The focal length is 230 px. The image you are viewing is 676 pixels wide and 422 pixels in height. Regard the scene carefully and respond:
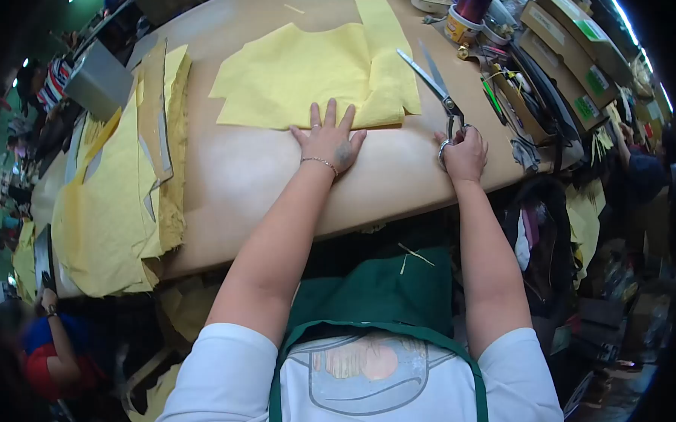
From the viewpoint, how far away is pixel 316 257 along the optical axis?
0.816 meters

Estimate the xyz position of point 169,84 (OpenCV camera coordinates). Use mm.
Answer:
(-335, -258, 320)

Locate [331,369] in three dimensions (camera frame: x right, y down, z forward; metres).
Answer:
(-0.006, 0.149, 0.182)

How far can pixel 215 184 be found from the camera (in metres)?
0.375

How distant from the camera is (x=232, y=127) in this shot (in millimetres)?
391

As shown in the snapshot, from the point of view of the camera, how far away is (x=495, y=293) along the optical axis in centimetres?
23.2

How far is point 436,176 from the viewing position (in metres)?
0.375

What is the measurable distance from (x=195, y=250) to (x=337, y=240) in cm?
53.0

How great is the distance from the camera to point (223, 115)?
1.283 ft

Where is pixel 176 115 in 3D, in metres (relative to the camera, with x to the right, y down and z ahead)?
(-0.331, -0.199, 0.362)

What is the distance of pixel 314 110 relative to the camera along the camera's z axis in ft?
1.260

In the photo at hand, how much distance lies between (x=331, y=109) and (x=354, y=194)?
0.156m

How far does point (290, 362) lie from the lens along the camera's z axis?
0.177 metres

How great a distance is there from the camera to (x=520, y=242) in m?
0.397

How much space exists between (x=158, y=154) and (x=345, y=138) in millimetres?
328

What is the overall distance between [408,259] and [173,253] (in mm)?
455
